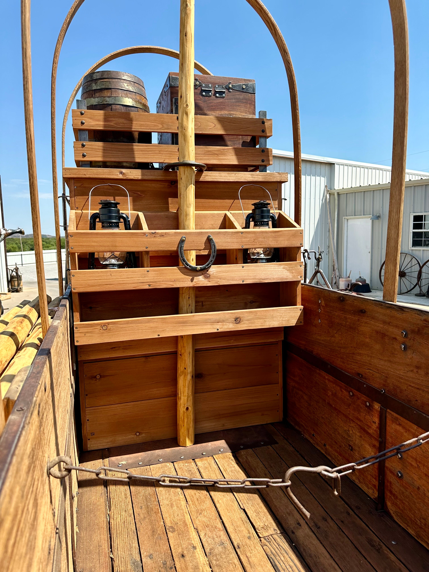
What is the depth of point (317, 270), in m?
2.76
